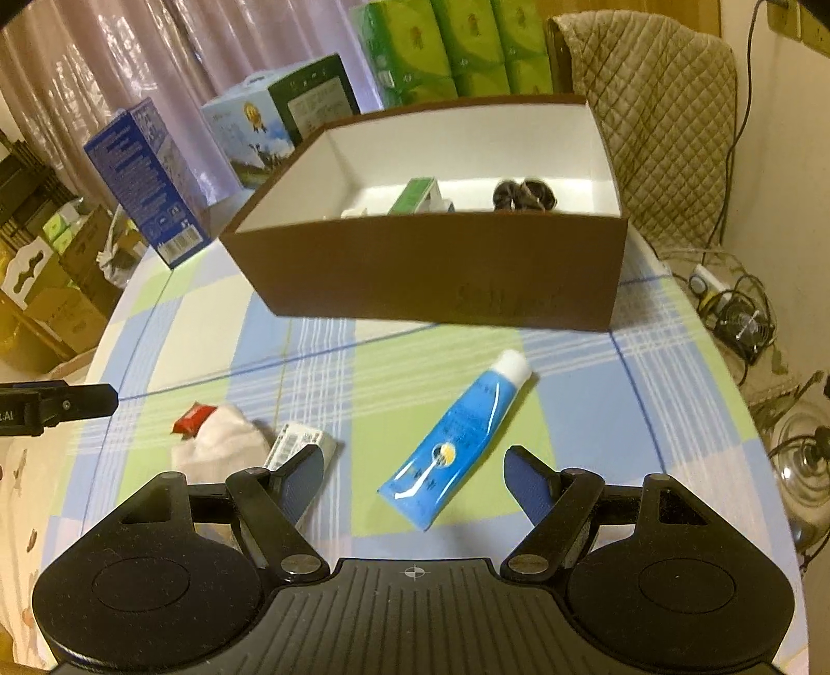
Along whichever side is longest, how long is the blue tube?
A: 55.1 cm B: 27.6 cm C: 110.3 cm D: 13.8 cm
D
At what distance from the camera does the blue tube appear?
A: 26.4 cm B: 42.1 cm
A
